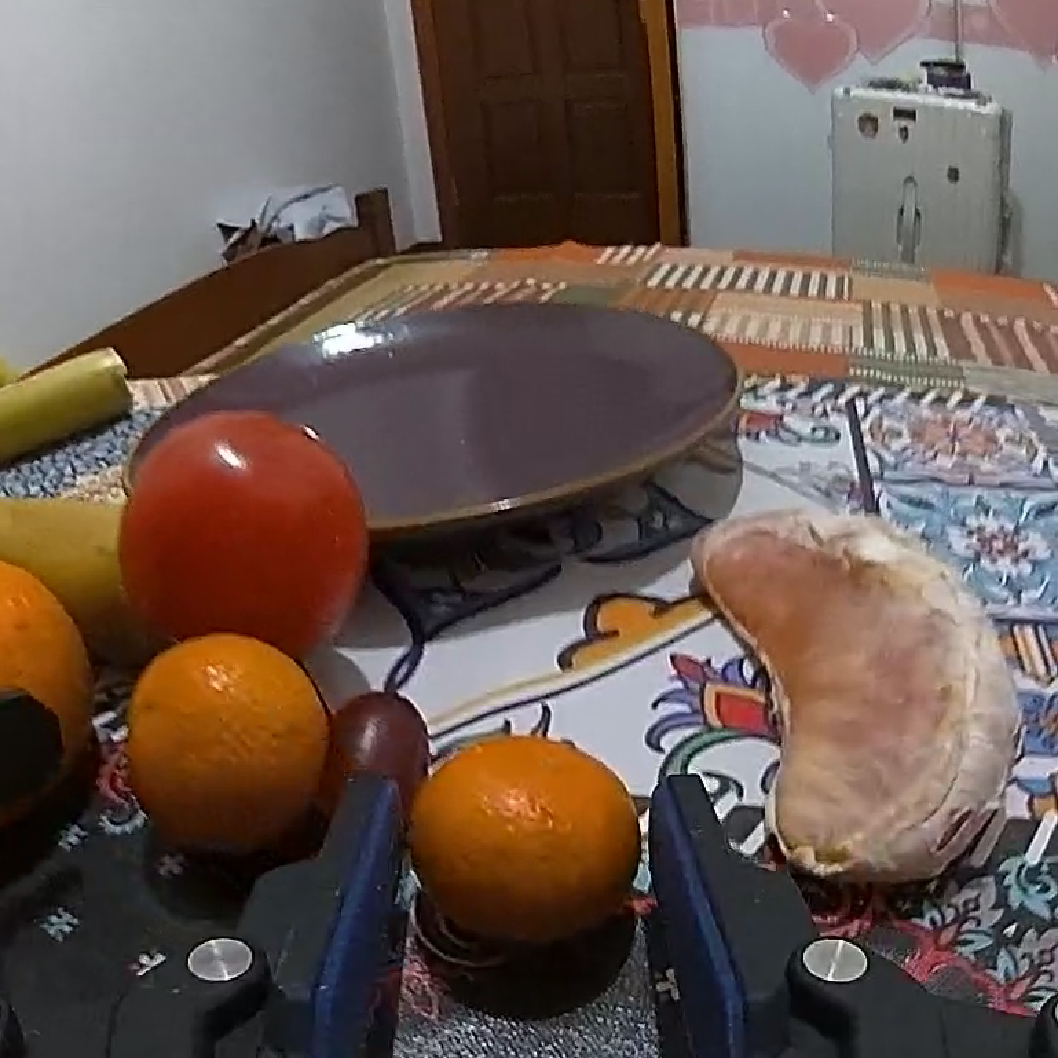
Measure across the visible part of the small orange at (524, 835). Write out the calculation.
Physical size ≈ 3.0 cm
Endpoints: (524, 736), (524, 943)
Apparent size = 943 - 736 = 207 px
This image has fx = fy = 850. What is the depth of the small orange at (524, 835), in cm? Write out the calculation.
Depth = focal length * physical size / apparent size = 850 * 3.0 / 207 = 12.3 cm
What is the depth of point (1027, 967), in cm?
10.6
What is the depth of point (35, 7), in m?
1.17
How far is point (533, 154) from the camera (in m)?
2.58
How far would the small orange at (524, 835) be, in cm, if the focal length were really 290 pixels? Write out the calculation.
Depth = focal length * physical size / apparent size = 290 * 3.0 / 207 = 4.2 cm
